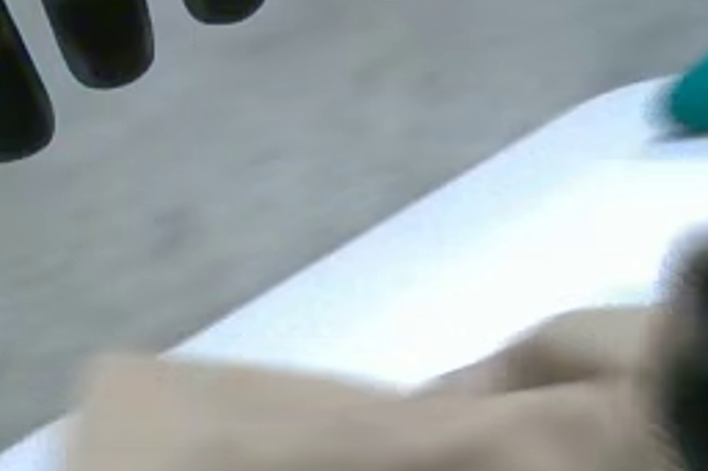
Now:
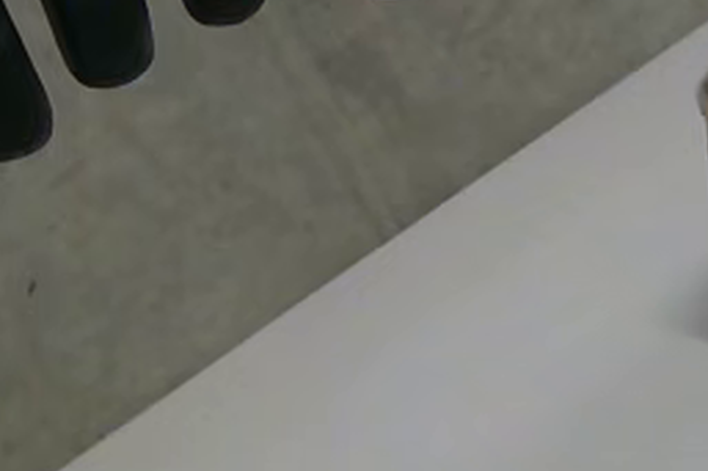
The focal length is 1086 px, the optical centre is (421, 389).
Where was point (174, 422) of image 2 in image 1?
out of view
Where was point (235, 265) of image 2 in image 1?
out of view
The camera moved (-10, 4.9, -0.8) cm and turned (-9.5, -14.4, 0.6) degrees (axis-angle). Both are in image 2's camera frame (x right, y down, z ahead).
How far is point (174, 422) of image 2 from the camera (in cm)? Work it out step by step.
In image 1: out of view, so can't triangulate
Depth ≈ 61.4 cm
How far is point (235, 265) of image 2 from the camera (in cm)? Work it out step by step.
In image 1: out of view, so can't triangulate
Depth ≈ 67.6 cm
